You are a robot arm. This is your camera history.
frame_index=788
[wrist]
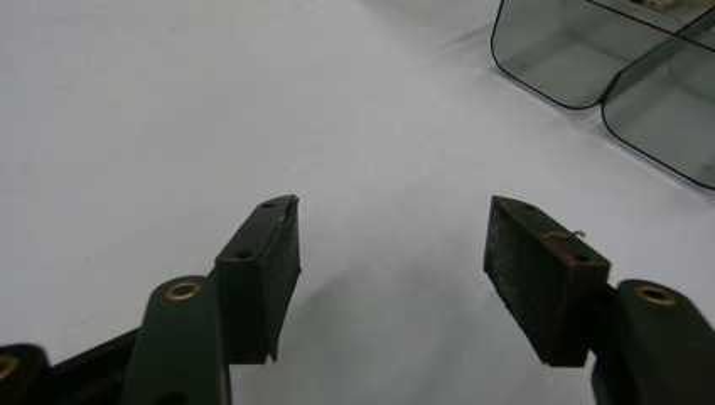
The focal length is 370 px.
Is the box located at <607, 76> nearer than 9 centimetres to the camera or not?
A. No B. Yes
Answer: A
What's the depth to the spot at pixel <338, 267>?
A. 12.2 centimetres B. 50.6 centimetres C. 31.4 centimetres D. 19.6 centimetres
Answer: A
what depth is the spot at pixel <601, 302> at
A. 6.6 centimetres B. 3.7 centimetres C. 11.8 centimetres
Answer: A
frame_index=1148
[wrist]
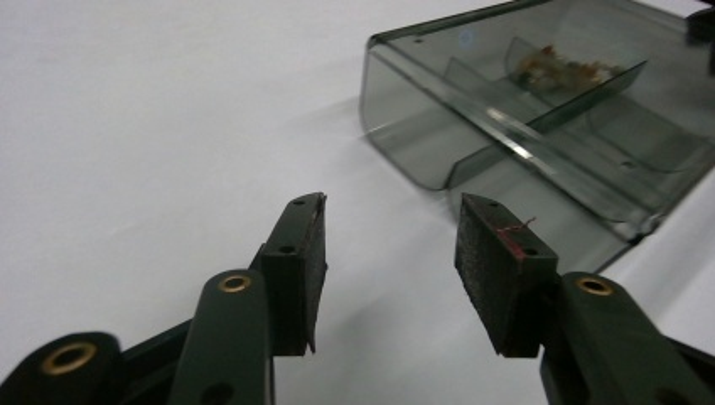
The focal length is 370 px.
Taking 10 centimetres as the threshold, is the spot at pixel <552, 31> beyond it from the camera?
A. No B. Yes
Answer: B
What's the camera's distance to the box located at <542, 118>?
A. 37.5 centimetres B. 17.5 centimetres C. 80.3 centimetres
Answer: B
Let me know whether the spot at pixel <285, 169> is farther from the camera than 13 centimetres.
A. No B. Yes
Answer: B
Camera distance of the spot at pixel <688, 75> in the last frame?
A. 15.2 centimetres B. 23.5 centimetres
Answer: B
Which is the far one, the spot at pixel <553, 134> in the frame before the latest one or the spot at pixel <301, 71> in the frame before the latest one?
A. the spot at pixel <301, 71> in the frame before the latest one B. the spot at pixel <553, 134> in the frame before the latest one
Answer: A
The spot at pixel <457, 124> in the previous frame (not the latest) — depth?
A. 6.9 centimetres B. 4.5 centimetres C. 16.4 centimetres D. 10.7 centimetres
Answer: C
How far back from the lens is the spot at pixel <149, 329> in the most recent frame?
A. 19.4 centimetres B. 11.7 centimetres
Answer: B
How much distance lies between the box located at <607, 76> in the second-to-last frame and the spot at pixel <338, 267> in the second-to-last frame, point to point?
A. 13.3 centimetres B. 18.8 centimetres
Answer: A
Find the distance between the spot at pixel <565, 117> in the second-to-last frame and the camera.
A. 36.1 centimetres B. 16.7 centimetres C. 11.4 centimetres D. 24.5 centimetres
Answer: B
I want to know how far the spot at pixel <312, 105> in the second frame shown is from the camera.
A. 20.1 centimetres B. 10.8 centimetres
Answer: A
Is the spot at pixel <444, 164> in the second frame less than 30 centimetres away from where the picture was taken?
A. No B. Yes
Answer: B
